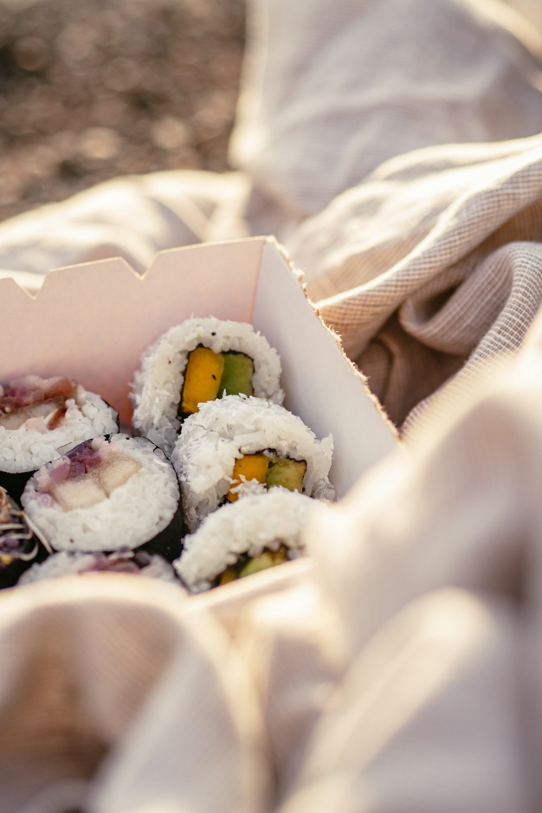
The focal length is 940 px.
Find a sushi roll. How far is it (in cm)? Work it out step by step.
Pixel: (248, 455)
Edge pixels: (172, 460), (332, 449)
Span in pixels = √((332 − 172)² + (460 − 449)²) = 160 px
Actual span ≈ 4.6 cm
Depth = focal length × actual span ÷ span in pixels = 940 × 4.6 ÷ 160 = 27.0 cm
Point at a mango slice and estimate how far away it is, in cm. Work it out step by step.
Pixel: (201, 378)
Edge pixels: (188, 414), (211, 350)
Span in pixels = √((211 − 188)² + (414 − 350)²) = 68 px
Actual span ≈ 2.1 cm
Depth = focal length × actual span ÷ span in pixels = 940 × 2.1 ÷ 68 = 29.0 cm
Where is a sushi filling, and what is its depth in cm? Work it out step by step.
Pixel: (88, 475)
Edge pixels: (42, 492), (130, 457)
Span in pixels = √((130 − 42)² + (492 − 457)²) = 95 px
Actual span ≈ 2.7 cm
Depth = focal length × actual span ÷ span in pixels = 940 × 2.7 ÷ 95 = 26.7 cm
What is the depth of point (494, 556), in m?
0.181
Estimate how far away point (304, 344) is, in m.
0.294
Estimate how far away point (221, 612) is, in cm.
21.0
